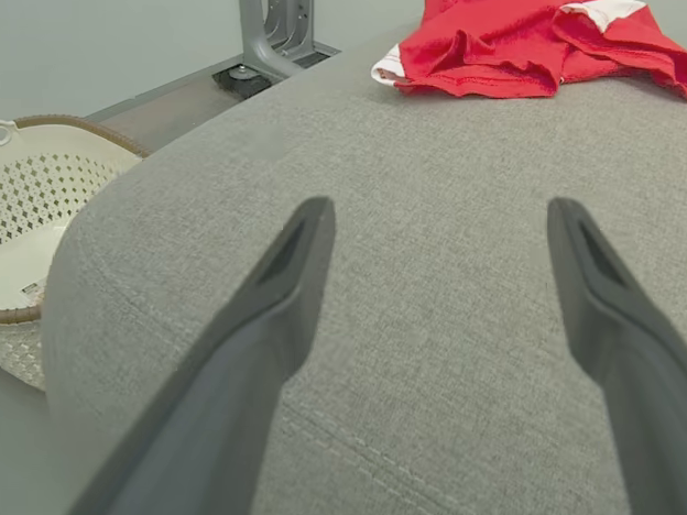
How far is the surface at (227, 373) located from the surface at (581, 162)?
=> 28.0 cm
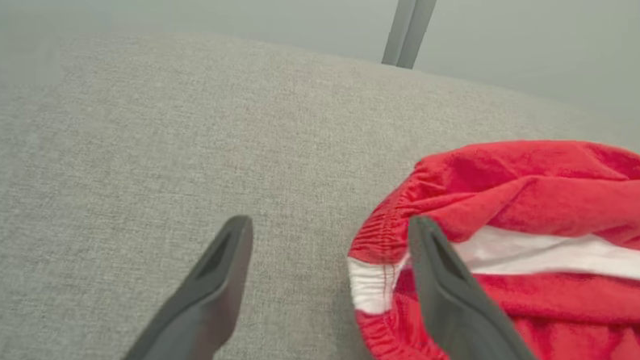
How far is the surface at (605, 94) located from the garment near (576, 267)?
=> 85.8 cm
